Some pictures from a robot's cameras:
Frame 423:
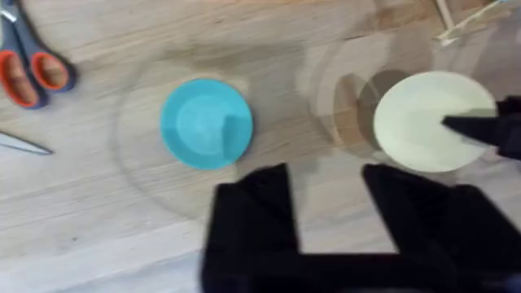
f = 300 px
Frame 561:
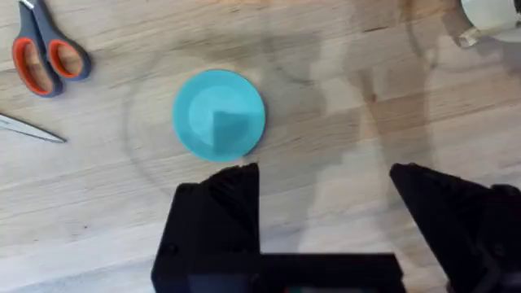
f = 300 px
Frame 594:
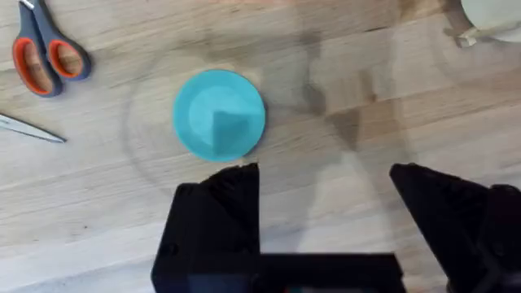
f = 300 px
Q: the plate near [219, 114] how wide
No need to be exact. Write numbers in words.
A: Five inches.
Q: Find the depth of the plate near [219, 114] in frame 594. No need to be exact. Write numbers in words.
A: Fifteen inches.
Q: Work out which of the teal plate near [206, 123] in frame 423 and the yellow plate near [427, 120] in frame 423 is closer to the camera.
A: The yellow plate.
